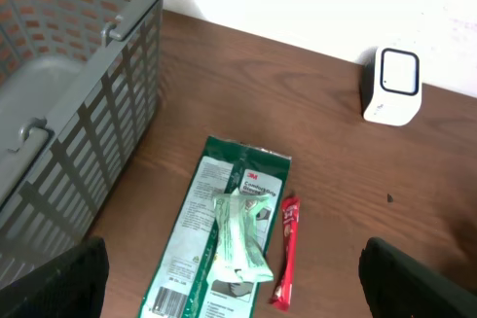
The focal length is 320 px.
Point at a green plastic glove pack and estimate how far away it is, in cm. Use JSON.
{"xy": [241, 171], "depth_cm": 49.0}
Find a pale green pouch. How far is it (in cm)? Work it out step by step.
Pixel: (239, 264)
Edges: (240, 194), (240, 282)
Size in pixels = 282 - 194 = 88 px
Actual size ≈ 11.2 cm
Distance = focal length · actual size / size in pixels = 320 · 11.2 / 88 = 40.7 cm
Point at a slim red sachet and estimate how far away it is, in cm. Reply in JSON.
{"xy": [280, 300], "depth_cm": 40.0}
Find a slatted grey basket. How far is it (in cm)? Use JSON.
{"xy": [40, 35], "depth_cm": 49.8}
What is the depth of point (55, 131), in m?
0.20
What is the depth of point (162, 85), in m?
0.57
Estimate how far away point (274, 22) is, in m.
0.64
